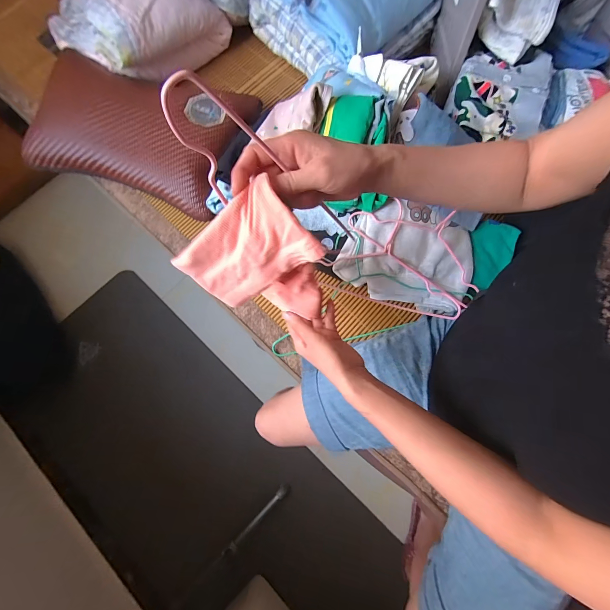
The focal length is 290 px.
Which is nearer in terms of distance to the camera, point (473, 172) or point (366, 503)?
point (473, 172)

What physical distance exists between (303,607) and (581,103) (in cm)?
141.1

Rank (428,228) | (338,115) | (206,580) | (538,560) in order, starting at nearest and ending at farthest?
(538,560)
(338,115)
(428,228)
(206,580)

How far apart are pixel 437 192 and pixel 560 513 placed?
0.307m

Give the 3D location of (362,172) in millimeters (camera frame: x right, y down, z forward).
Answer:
(53, -122, 266)

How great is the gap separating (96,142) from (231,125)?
0.961 feet

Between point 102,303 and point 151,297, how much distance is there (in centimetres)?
15.0

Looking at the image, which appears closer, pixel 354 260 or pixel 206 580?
pixel 354 260

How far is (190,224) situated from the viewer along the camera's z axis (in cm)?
62.4

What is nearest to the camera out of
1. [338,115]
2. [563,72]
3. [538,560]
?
[538,560]

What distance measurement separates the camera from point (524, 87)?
52.6 cm

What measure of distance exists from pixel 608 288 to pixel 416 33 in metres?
0.767

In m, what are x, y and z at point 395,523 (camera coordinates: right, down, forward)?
(0.284, 0.686, 0.905)

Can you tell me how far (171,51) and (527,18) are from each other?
27.74 inches

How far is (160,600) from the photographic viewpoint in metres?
0.828

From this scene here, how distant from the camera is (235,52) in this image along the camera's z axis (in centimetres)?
72.1

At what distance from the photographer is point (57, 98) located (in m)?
0.616

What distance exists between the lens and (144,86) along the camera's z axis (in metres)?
0.654

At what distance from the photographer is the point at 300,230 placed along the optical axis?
9.78 inches

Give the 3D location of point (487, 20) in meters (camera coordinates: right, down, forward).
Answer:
(0.312, -0.485, 0.490)

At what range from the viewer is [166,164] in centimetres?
59.2

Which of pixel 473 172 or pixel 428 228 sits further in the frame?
pixel 428 228

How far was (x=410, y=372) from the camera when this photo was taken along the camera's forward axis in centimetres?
44.8
